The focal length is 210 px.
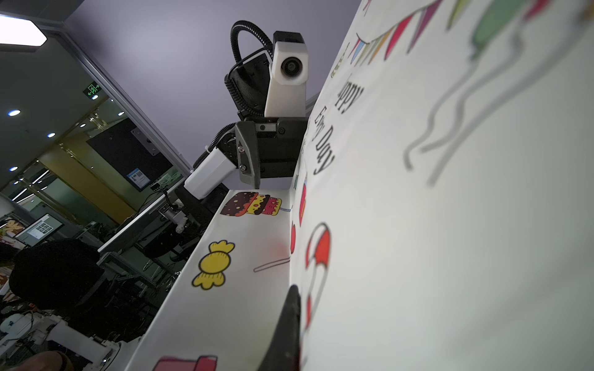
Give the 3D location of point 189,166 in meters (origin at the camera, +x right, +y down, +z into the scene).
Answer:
(-0.417, -0.051, 0.796)

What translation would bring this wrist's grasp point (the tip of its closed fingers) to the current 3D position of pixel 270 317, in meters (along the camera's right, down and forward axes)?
(-0.014, 0.009, 0.001)

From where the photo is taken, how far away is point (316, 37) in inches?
25.09

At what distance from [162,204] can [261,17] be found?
2.405 ft

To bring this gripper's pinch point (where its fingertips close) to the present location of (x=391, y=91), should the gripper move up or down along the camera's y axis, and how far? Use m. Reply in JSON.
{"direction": "up", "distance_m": 0.076}

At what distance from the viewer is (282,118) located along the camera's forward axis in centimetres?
22.0

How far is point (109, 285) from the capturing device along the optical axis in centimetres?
217.0

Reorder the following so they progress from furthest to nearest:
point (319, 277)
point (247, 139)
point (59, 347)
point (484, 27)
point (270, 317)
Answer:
point (59, 347)
point (247, 139)
point (270, 317)
point (319, 277)
point (484, 27)

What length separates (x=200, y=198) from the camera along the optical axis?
0.45 metres

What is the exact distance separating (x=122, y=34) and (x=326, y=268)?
2.821ft

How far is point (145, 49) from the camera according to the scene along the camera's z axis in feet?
2.05

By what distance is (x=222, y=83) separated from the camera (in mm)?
680

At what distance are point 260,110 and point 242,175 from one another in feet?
0.29

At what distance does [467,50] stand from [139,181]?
1021mm

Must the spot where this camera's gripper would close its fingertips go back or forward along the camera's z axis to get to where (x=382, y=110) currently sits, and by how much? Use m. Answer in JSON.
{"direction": "back", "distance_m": 0.032}

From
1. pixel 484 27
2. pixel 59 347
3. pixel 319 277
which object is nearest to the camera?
pixel 484 27

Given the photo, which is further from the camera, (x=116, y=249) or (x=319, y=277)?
(x=116, y=249)

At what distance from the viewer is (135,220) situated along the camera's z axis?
2.569ft

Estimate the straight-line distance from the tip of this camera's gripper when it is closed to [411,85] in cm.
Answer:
8.9

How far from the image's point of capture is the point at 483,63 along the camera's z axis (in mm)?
46

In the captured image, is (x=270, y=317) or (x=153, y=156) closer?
(x=270, y=317)

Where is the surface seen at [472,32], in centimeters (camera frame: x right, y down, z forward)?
(4.1, -3.3, 4.9)

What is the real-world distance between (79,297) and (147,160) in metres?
2.08

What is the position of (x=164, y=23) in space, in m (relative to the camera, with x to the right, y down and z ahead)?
(-0.391, -0.425, 0.603)

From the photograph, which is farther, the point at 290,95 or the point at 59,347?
the point at 59,347

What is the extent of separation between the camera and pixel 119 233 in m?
0.76
